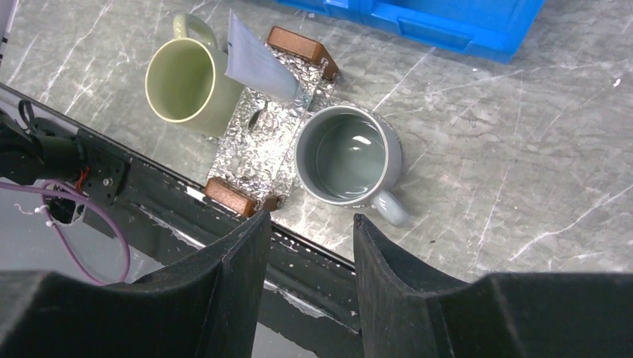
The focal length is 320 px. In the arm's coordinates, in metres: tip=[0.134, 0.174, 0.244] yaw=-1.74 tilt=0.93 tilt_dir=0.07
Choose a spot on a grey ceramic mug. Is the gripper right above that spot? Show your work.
Grey ceramic mug: at (348, 151)
Where the gripper would land: (367, 202)
Offset right in the image ≈ -0.036 m
Offset up in the image ≈ 0.055 m
Image right, in the arm's axes = (cos(yaw), sin(yaw)) = (cos(-1.74), sin(-1.74)) = (-0.168, -0.986)
Image up, in the arm's axes = (-sin(yaw), cos(yaw)) = (0.986, -0.168)
Move = offset right × image right + offset up × image up = -0.036 × (-0.168, -0.986) + 0.055 × (0.986, -0.168) = (0.060, 0.026) m
New position = tip + move = (0.134, 0.174) + (0.060, 0.026) = (0.194, 0.200) m
Length of the move = √(0.060² + 0.026²) = 0.065 m
Lined up (within 0.02 m)? 0.065 ≥ 0.02, so no
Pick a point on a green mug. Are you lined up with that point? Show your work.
Green mug: at (192, 93)
Where the gripper would land: (367, 202)
Offset right in the image ≈ -0.238 m
Offset up in the image ≈ 0.135 m
Image right, in the arm's axes = (cos(yaw), sin(yaw)) = (cos(-1.74), sin(-1.74)) = (-0.168, -0.986)
Image up, in the arm's axes = (-sin(yaw), cos(yaw)) = (0.986, -0.168)
Move = offset right × image right + offset up × image up = -0.238 × (-0.168, -0.986) + 0.135 × (0.986, -0.168) = (0.173, 0.212) m
New position = tip + move = (0.134, 0.174) + (0.173, 0.212) = (0.307, 0.386) m
Length of the move = √(0.173² + 0.212²) = 0.274 m
Lined up (within 0.02 m)? 0.274 ≥ 0.02, so no
